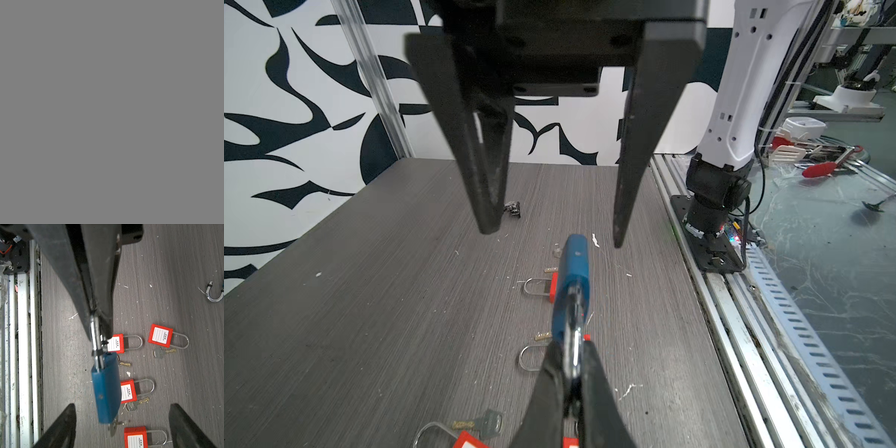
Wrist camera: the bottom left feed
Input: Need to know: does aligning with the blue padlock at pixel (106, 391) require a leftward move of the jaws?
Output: yes
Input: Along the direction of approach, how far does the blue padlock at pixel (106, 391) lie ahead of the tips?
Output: 7 mm
